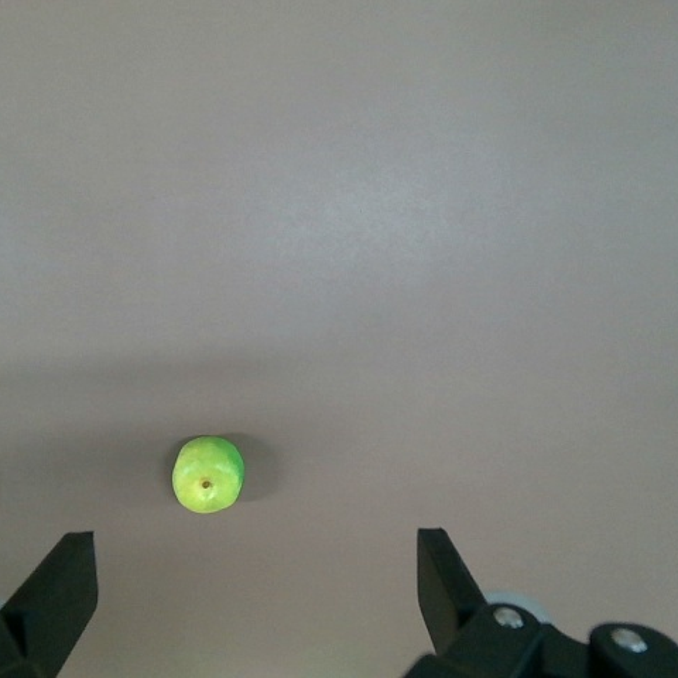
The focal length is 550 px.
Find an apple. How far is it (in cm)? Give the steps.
Location: (209, 469)
Endpoints: (208, 437), (208, 512)
Size in the image = 512 − 437 = 75 px
Real size ≈ 7.9 cm
Distance from the camera = focal length × real size / size in the image = 550 × 7.9 / 75 = 57.9 cm
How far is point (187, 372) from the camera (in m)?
0.630
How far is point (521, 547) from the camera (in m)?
0.659
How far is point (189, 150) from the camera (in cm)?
60.2
